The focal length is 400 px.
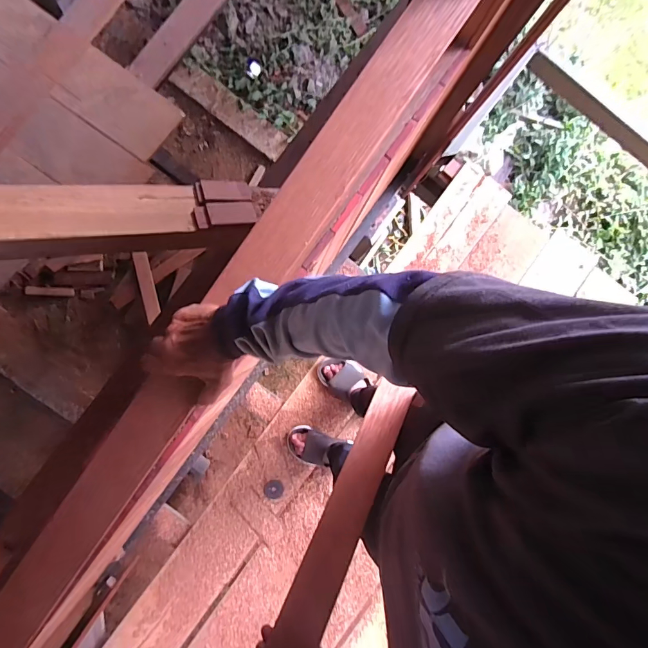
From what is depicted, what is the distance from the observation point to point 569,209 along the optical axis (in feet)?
7.37

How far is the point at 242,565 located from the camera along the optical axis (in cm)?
121.7

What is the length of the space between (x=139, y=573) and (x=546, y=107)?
3087 mm

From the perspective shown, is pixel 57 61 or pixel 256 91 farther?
pixel 256 91

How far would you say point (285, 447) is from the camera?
4.096ft

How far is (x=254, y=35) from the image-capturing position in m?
2.10

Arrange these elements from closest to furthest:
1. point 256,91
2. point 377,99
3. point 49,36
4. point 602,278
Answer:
point 377,99 < point 49,36 < point 602,278 < point 256,91

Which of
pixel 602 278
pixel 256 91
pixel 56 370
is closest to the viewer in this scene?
pixel 602 278

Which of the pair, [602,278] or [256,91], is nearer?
[602,278]

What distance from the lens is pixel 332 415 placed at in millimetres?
1278

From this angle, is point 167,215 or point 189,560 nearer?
point 167,215

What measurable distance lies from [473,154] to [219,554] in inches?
86.18

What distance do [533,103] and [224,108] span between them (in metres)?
1.60

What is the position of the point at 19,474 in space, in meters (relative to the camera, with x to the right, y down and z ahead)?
(-1.320, 0.650, 1.641)

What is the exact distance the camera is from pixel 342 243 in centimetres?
119.3

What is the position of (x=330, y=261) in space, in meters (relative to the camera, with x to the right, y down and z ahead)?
(0.014, -0.185, 1.198)

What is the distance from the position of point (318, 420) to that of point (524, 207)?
1754 millimetres

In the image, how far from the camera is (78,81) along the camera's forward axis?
1.15 m

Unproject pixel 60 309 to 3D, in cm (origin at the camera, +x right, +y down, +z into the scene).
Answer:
(-127.3, -6.8, 186.8)

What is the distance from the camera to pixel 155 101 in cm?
115.3

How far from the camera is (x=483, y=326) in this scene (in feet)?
0.72

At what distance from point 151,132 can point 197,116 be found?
39.85 inches

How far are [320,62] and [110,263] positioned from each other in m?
1.53
